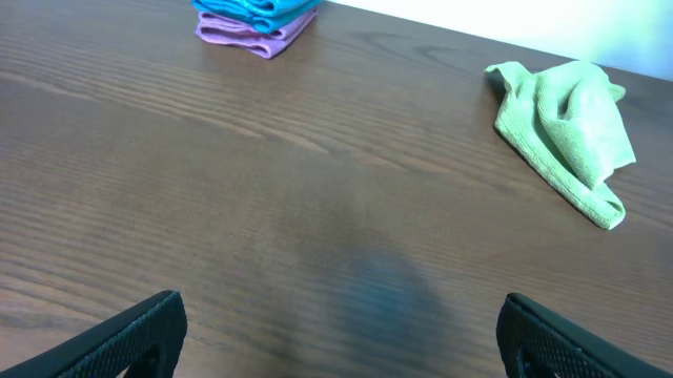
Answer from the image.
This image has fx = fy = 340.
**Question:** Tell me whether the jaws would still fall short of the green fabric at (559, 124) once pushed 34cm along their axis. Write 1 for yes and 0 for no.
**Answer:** 0

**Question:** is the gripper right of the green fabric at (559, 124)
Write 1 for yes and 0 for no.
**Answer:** 0

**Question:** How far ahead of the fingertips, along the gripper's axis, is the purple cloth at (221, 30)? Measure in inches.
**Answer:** 14.9in.

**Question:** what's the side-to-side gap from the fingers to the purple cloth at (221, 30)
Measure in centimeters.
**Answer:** Left by 14.2cm.

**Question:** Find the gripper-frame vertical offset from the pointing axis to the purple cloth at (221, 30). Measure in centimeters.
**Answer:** Up by 6.4cm.

